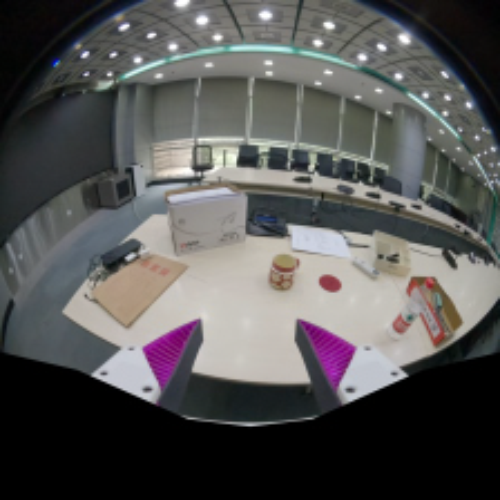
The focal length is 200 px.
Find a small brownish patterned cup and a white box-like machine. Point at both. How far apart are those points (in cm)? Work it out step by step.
Small brownish patterned cup: pixel (284, 268), depth ≈ 59.5 cm
White box-like machine: pixel (206, 217), depth ≈ 73.2 cm
Offset in the image plane ≈ 33.0 cm
Depth offset = 73.2 - 59.5 = 13.7 cm
Distance = √(offset in the image plane² + depth offset²) = √(33.0² + 13.7²) = 35.7 cm
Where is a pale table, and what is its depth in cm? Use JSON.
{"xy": [235, 313], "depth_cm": 54.6}
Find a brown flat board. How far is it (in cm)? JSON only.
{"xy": [139, 286], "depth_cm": 58.8}
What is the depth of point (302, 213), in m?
2.34
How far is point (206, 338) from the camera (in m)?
0.46
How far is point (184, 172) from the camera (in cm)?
493.7
